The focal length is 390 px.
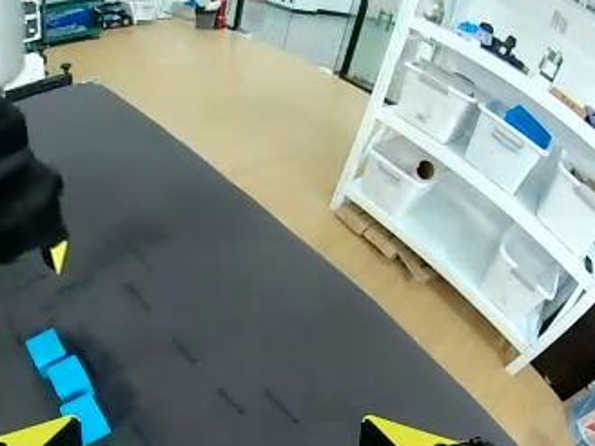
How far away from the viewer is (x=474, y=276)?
146.5 cm

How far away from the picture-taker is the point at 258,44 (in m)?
3.54

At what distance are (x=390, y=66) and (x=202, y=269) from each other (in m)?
1.25

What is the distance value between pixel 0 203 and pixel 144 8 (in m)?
3.98

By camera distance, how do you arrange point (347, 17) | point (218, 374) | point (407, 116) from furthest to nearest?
point (347, 17) → point (407, 116) → point (218, 374)

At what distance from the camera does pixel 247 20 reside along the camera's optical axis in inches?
143.88

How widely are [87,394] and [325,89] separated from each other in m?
3.03

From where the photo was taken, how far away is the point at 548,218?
1.15 m

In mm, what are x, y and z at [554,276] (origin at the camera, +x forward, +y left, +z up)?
(1283, -1042, -158)

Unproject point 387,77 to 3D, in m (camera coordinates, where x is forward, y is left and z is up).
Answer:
(1.386, -0.357, 0.570)

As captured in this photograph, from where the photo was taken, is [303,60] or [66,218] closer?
[66,218]

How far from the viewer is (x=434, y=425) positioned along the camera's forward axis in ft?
1.13

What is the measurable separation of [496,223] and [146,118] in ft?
5.45

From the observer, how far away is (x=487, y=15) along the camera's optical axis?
1.39 metres

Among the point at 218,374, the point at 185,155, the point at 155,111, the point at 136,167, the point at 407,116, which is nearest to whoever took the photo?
the point at 218,374

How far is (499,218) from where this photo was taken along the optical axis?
1711mm

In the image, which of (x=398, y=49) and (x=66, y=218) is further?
(x=398, y=49)

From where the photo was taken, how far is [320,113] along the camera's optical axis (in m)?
2.60

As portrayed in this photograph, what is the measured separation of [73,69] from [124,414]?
282.2 centimetres

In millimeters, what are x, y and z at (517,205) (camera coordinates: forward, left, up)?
(1193, -777, 91)

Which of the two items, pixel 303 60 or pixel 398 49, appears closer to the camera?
pixel 398 49

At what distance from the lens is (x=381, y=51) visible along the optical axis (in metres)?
3.03

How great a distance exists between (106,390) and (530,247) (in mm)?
1610
